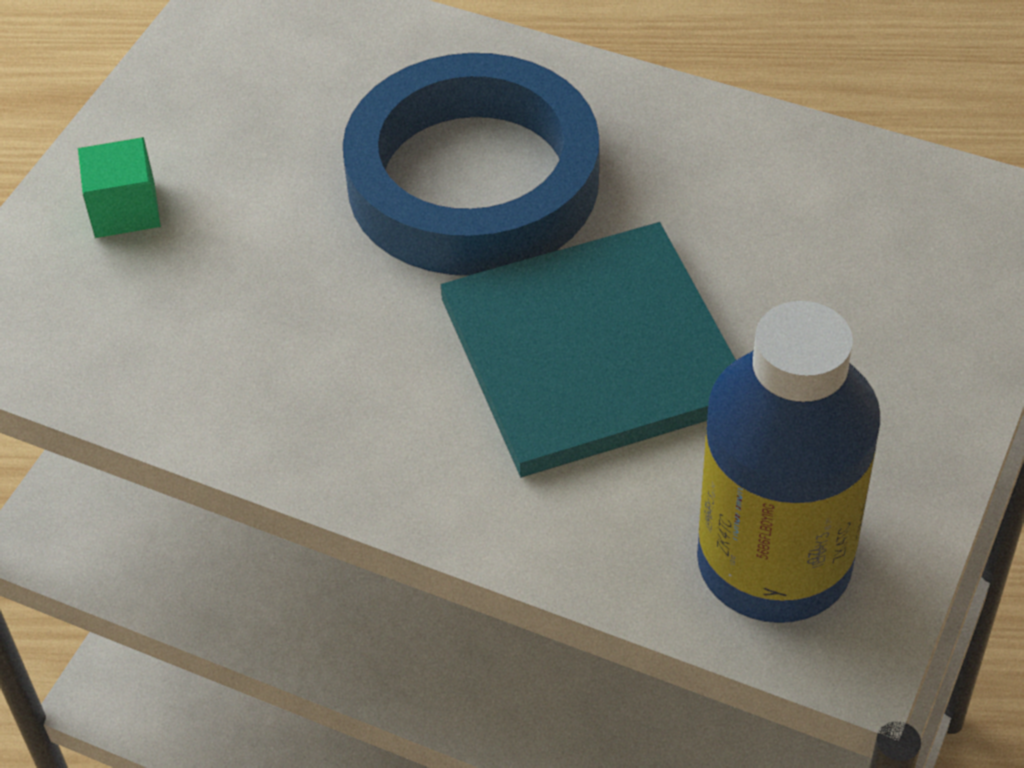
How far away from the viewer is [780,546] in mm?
670

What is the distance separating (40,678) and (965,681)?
1.788ft

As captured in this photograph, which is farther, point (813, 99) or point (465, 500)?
point (813, 99)

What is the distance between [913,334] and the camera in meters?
0.786

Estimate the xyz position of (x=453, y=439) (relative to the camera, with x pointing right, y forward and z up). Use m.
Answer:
(-0.022, 0.761, -0.021)

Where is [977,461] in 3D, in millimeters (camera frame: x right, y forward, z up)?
(172, 748, -29)

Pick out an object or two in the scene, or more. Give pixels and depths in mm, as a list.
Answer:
- block (118, 187): 810 mm
- tile (589, 347): 774 mm

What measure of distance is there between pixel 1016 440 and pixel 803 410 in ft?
1.084

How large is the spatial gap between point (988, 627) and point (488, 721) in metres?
0.356

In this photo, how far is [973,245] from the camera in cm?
81.4

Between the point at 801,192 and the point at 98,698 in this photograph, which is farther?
the point at 98,698

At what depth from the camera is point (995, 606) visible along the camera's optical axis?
1069 mm

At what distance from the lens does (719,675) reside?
695 mm

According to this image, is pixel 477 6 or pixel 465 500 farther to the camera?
pixel 477 6

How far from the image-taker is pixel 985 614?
107.4 cm

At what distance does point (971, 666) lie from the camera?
1116 mm

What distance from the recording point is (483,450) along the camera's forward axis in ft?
2.485

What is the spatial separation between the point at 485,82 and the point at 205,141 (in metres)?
0.123
